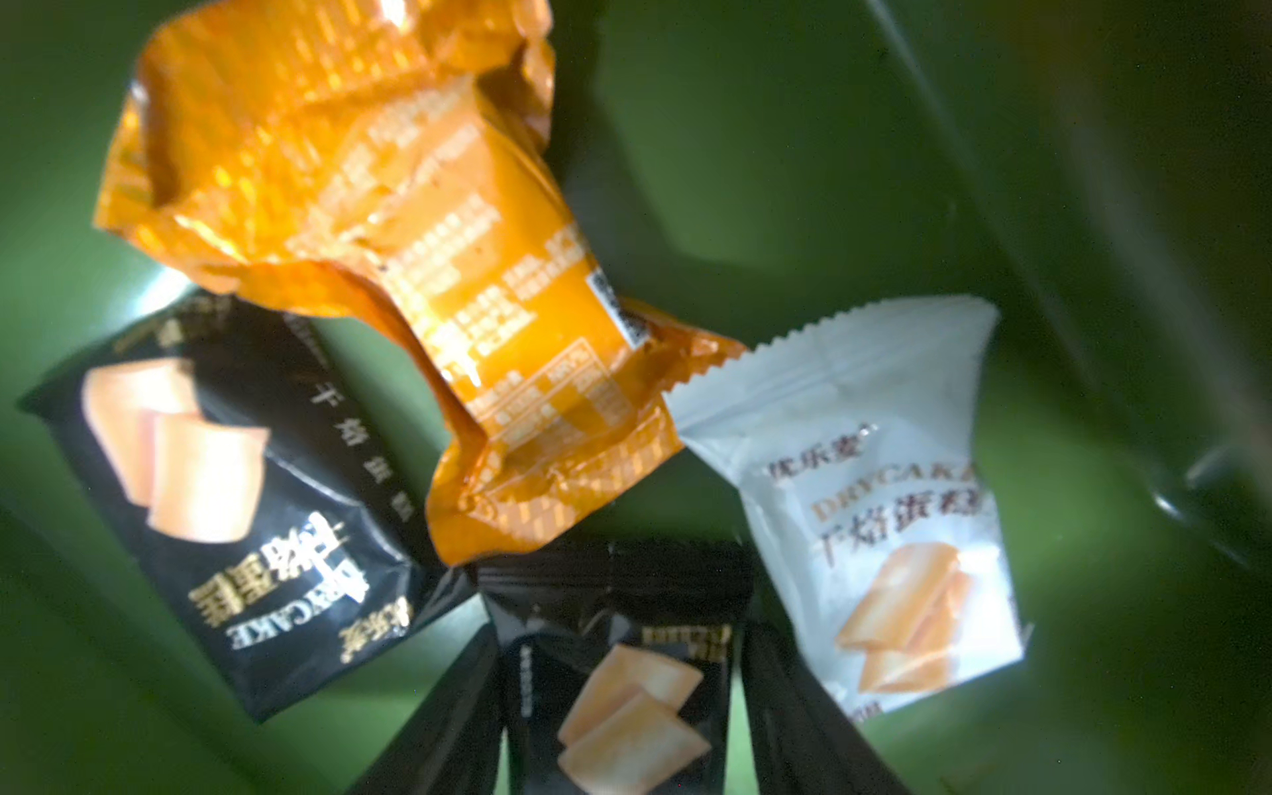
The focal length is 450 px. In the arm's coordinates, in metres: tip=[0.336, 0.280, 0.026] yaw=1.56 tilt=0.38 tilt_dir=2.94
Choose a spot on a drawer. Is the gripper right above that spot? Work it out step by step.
Drawer: pixel (755, 171)
Going straight down, the gripper lands at: (628, 646)
Gap right in the picture ≈ 0.024 m
Gap up in the picture ≈ 0.091 m
Picture right, in the arm's axes = (cos(yaw), sin(yaw)) = (cos(1.56), sin(1.56)) = (0.011, 1.000)
Picture up, in the arm's axes = (-sin(yaw), cos(yaw)) = (-1.000, 0.011)
Move = gap right · picture right + gap up · picture up = 0.024 · (0.011, 1.000) + 0.091 · (-1.000, 0.011) = (-0.091, 0.025) m
Goal = tip + move = (0.336, 0.280) + (-0.091, 0.025) = (0.245, 0.305) m
Length of the move = √((-0.091)² + 0.025²) = 0.094 m
Lined up (within 0.02 m)? 0.094 ≥ 0.02, so no
